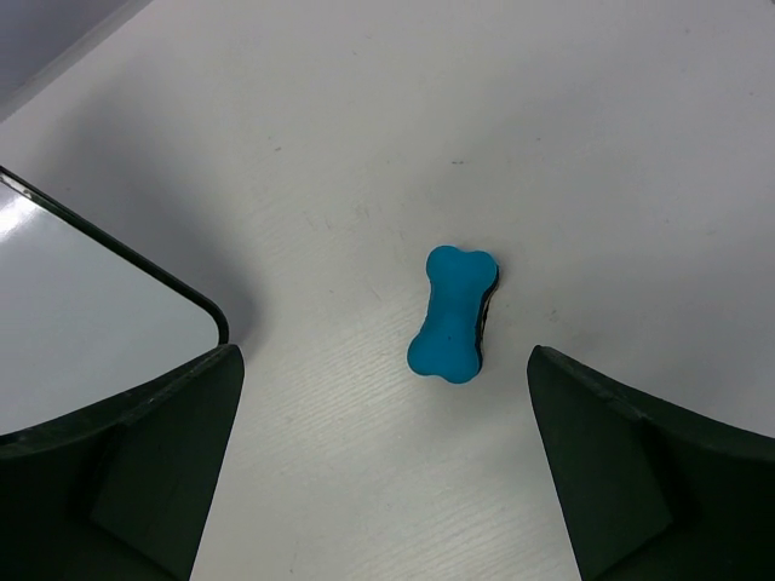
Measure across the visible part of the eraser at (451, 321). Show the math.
Physical span ≈ 6.8 cm
Edges: (441, 377), (465, 251)
Span in pixels = √((465 − 441)² + (377 − 251)²) = 128 px
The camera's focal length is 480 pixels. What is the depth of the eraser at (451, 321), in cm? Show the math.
Distance = focal length × physical span / span in pixels = 480 × 6.8 / 128 = 25.5 cm
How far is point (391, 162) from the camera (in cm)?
29.0
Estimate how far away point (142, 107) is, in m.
0.344
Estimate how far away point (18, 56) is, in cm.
38.8
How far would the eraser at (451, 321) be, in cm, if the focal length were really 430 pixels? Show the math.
Distance = focal length × physical span / span in pixels = 430 × 6.8 / 128 = 22.8 cm
